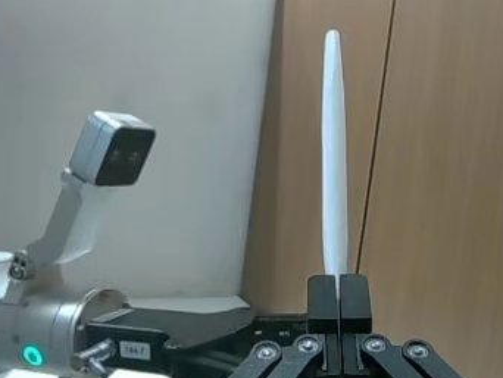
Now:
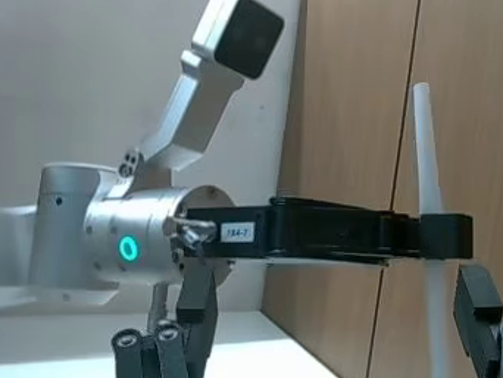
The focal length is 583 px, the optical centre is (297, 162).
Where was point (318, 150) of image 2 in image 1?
[296, 135]
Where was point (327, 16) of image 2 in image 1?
[304, 1]
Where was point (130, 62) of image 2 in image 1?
[105, 46]
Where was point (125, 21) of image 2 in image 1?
[100, 4]
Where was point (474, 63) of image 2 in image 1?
[450, 47]
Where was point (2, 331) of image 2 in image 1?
out of view
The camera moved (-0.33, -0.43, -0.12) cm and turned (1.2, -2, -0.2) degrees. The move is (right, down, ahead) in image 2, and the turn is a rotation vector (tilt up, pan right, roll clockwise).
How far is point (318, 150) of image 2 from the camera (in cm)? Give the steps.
Same point in image 1: (296, 135)
Lens distortion: small
Corrected for the turn = (296, 135) rotated by (-1.2, 2, 0.2) degrees = (316, 147)
Shift in y = 147 - 150 = -3 px, too small to triangulate
Estimated depth ≈ 90.0 cm
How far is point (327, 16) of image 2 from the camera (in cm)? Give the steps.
Same point in image 1: (304, 1)
Lens distortion: small
Corrected for the turn = (304, 1) rotated by (-1.2, 2, 0.2) degrees = (325, 14)
Shift in x = 325 - 327 = -2 px, too small to triangulate
Estimated depth ≈ 89.5 cm
